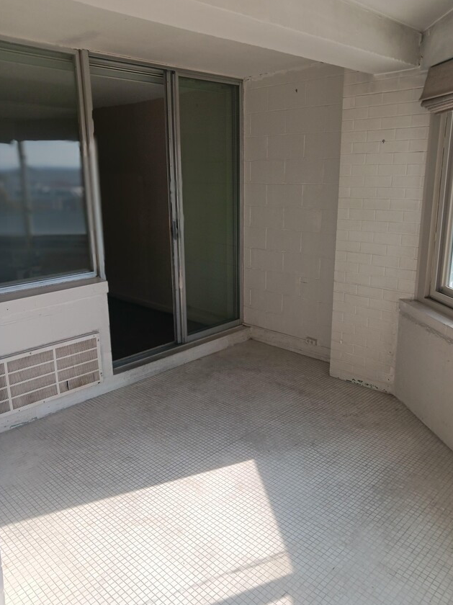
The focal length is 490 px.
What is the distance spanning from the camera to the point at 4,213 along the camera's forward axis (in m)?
2.99

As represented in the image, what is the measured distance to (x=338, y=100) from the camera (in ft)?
12.1

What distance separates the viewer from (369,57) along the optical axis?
2727 millimetres

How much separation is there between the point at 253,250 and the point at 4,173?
227 cm

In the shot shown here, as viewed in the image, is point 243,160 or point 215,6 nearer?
point 215,6

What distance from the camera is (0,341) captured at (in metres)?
3.01

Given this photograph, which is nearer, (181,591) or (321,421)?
(181,591)

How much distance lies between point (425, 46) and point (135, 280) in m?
3.89

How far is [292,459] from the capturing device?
2.82 metres

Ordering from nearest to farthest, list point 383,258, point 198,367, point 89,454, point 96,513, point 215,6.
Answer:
point 215,6 → point 96,513 → point 89,454 → point 383,258 → point 198,367

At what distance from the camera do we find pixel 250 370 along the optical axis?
4.04m

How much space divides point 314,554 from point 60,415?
1.95 m

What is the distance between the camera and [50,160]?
3165 mm

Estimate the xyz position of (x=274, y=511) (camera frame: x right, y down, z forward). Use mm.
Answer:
(236, 1022, 2406)

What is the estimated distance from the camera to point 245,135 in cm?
438

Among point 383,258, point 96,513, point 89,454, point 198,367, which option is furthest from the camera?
point 198,367

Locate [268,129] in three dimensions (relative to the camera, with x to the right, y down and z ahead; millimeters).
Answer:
(362, -1475, 4188)

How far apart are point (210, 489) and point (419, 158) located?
2.36 m

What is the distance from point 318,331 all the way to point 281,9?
104 inches

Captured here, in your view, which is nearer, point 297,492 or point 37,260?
point 297,492

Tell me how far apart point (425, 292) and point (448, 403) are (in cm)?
78

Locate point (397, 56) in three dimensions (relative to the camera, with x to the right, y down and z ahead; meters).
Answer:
(0.98, -1.41, 2.82)

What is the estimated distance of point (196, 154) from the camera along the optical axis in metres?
4.15
